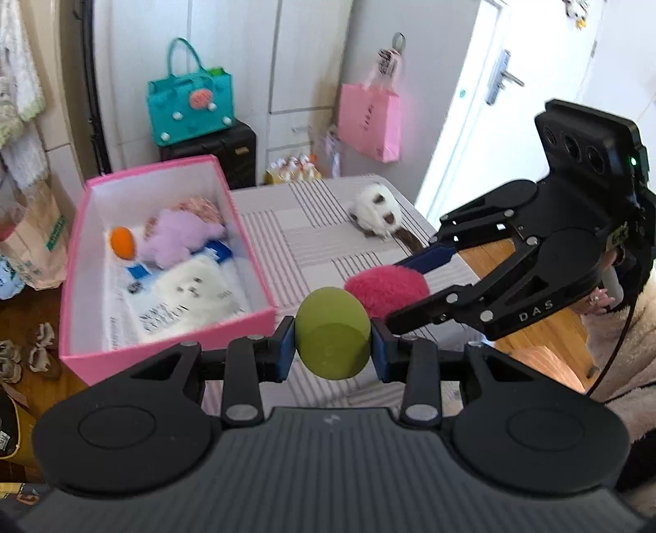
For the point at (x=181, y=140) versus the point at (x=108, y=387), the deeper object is the point at (x=181, y=140).
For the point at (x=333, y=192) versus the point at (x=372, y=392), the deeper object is the point at (x=333, y=192).
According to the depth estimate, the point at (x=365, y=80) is 1075 mm from the camera.
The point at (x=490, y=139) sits 1009 mm from the camera.
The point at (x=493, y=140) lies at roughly 1024 mm from the camera.
